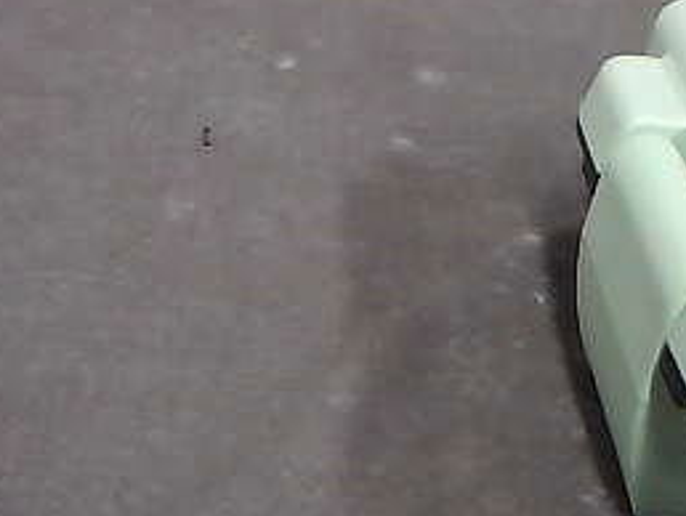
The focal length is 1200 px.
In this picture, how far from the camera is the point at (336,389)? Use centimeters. The camera is 33.9 centimeters from the point at (336,389).
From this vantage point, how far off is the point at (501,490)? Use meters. Looks like 0.310 meters.
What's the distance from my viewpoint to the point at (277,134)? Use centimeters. Its depth is about 47.4 centimeters.
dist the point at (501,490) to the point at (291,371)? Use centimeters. approx 7.1 centimeters
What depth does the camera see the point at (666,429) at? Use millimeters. 282 millimeters.
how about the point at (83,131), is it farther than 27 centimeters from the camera Yes
